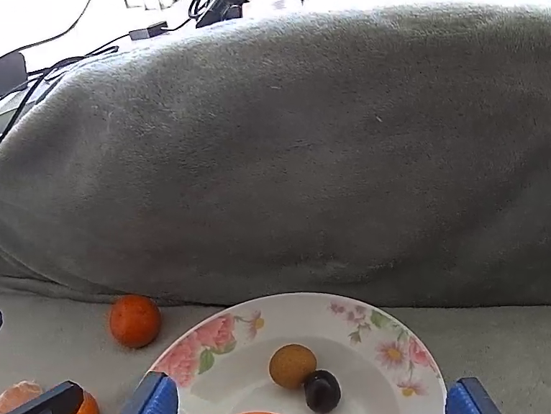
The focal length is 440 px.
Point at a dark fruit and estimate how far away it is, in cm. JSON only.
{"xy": [321, 392], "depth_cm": 23.6}
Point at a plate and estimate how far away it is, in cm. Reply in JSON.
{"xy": [399, 388], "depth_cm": 22.8}
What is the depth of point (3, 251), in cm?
37.9
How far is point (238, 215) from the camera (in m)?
0.275
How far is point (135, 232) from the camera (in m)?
0.290
